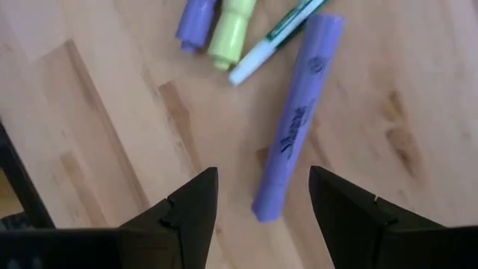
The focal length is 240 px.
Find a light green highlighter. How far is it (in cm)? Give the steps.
Pixel: (225, 49)
Endpoints: (215, 28), (245, 37)
Size in the image = sqrt((245 - 215)**2 + (37 - 28)**2) = 31 px
Actual size ~ 1.7 cm
Depth = focal length * actual size / size in the image = 240 * 1.7 / 31 = 13.2 cm
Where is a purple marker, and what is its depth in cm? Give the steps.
Pixel: (324, 27)
Endpoints: (267, 221), (328, 15)
Size in the image = sqrt((328 - 267)**2 + (221 - 15)**2) = 215 px
Actual size ~ 11.8 cm
Depth = focal length * actual size / size in the image = 240 * 11.8 / 215 = 13.2 cm
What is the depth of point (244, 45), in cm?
14.6
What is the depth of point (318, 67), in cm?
12.6
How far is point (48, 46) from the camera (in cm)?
17.4
